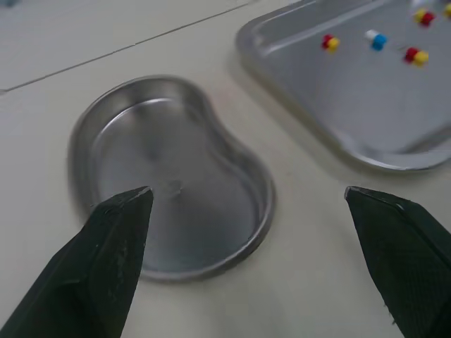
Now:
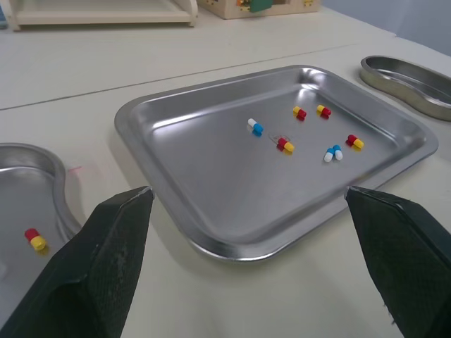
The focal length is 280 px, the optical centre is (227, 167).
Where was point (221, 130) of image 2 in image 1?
[338, 46]
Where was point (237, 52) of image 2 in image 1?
out of view
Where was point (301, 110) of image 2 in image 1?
[427, 12]
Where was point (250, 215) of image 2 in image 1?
[391, 131]
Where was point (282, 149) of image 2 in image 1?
[411, 61]
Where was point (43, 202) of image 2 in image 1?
[193, 127]
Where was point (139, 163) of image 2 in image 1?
[275, 84]
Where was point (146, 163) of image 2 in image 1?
[282, 83]
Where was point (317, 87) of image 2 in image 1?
out of view
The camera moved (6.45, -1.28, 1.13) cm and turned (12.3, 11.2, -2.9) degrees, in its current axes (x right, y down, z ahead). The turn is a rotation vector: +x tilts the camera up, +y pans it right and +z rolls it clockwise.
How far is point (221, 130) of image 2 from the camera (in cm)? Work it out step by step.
Match in image 1: (338, 46)
Lens distortion: small
Without the rotation = (338, 46) rotated by (-12.3, -11.2, 2.9) degrees = (277, 120)
Disparity in x = 277 - 221 = 56 px
Pixels from centre = 277 - 227 = 50 px
Depth = (focal length * move right - pixels from centre * move ahead) / disparity = (280 * 6.45 - 50 * 1.13) / 56 = (1806 - 56.5) / 56 = 1749.5 / 56 = 31.2 cm
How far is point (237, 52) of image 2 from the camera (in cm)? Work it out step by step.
Match in image 1: out of view, so can't triangulate
Estimated depth ≈ 47.8 cm
